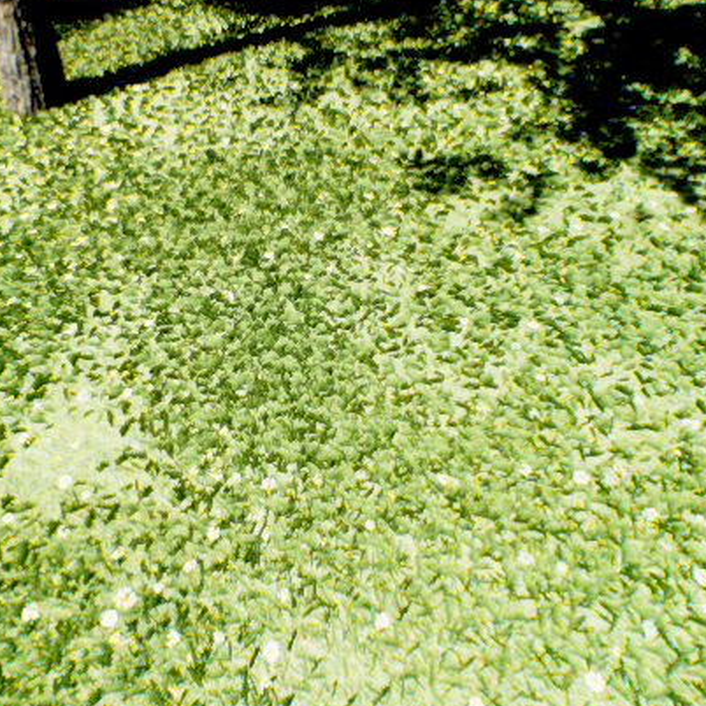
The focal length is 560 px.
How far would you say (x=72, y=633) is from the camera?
2.68m

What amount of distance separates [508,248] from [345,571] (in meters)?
3.21

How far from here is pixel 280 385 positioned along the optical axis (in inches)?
148

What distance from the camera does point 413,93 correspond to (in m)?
7.10

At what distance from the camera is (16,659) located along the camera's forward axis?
102 inches

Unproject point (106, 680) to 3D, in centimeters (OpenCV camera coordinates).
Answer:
(-116, 151, 259)

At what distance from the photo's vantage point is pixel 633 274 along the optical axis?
16.4 feet

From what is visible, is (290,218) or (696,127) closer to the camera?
(290,218)

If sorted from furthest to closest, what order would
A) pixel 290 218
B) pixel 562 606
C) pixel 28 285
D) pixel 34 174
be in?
1. pixel 34 174
2. pixel 290 218
3. pixel 28 285
4. pixel 562 606

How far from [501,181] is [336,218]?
69.5 inches

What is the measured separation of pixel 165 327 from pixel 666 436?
3.38 meters

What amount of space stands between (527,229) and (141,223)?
3509 mm

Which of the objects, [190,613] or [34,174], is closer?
[190,613]

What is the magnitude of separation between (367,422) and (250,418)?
0.75 m

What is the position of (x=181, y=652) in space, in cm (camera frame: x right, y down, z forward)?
(-83, 142, 269)

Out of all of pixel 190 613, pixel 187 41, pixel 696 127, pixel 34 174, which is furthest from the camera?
pixel 187 41

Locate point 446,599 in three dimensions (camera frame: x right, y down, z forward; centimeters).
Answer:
(44, 121, 299)

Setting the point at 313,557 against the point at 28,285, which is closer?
the point at 313,557

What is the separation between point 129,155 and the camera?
19.0 feet

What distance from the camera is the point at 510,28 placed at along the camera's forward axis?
347 inches

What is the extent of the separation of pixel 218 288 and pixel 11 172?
322cm

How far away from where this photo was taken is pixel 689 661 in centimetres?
299

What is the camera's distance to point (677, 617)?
3065 mm
